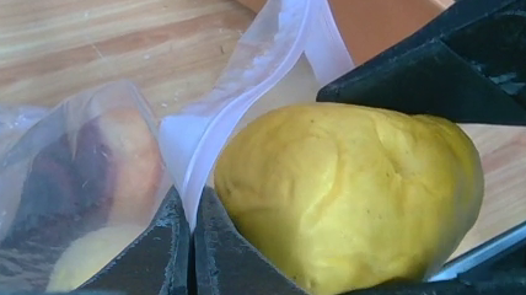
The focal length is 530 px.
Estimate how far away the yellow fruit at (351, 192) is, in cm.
13.3
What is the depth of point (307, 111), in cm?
13.8
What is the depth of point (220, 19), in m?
0.446
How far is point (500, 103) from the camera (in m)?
0.165
